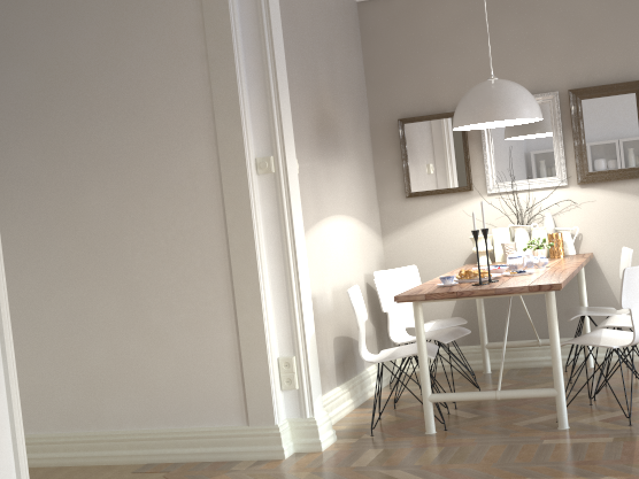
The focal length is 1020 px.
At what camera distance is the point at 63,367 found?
18.3 ft

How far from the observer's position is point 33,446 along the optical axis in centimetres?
563

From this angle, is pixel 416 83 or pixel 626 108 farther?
pixel 416 83

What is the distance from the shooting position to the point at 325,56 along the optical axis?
6459 millimetres

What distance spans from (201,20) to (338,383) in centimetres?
229

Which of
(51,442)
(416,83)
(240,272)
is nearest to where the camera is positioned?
(240,272)

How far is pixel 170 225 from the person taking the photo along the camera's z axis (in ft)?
17.4

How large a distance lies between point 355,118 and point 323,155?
0.80 meters

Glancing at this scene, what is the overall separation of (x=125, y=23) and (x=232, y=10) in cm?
60

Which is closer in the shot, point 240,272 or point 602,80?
point 240,272

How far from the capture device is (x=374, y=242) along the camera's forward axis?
7.08m

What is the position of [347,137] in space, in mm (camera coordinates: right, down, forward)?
(187, -676, 6734)

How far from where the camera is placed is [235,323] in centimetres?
521

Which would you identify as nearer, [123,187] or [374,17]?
[123,187]

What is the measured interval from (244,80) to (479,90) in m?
1.48

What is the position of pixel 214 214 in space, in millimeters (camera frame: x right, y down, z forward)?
(-535, -129, 5217)

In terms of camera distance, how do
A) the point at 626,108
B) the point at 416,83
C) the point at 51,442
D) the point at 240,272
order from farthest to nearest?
the point at 416,83 → the point at 626,108 → the point at 51,442 → the point at 240,272

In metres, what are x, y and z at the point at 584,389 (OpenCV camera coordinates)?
(1.57, 0.89, 5.99)

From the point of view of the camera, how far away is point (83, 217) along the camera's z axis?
547 cm

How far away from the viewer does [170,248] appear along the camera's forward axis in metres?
5.31

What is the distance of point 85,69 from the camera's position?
5.41m

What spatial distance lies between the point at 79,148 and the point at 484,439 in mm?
2592

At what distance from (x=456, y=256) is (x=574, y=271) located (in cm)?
164
